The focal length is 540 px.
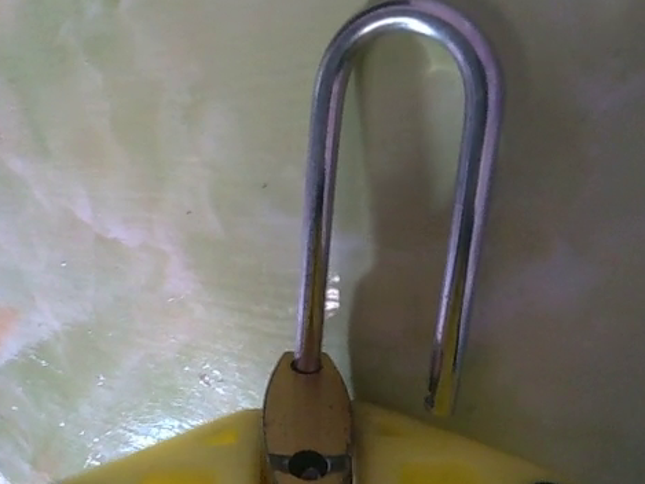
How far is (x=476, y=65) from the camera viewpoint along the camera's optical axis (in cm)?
6.2

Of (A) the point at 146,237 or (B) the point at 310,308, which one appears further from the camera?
(A) the point at 146,237

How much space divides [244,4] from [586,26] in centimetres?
4.6

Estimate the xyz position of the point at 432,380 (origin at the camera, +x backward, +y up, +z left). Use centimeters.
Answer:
(-8.2, -2.1, -1.7)

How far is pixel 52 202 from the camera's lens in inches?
4.84

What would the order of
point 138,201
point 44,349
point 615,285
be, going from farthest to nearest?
point 44,349 → point 138,201 → point 615,285

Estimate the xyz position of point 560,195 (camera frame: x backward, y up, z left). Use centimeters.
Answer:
(-6.4, 0.5, -2.8)

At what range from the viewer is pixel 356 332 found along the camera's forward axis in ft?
0.29

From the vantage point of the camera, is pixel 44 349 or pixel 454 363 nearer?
pixel 454 363

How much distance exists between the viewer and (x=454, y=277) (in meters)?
0.07

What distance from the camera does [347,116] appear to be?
0.07m

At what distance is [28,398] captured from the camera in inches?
6.76

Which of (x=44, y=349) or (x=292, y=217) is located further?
(x=44, y=349)

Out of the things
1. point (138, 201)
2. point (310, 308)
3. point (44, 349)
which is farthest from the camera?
point (44, 349)

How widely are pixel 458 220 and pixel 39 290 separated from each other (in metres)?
0.12

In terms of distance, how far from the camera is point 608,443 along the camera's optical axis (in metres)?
0.07

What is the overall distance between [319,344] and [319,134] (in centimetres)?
3.4

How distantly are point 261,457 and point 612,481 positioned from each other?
47 mm

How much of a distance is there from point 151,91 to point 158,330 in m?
0.05

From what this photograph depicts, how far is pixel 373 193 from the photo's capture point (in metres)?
0.08

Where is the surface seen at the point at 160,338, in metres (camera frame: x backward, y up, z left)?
(-0.118, -0.022, 0.036)

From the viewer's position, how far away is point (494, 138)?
6.5cm

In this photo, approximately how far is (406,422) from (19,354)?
13.4 cm
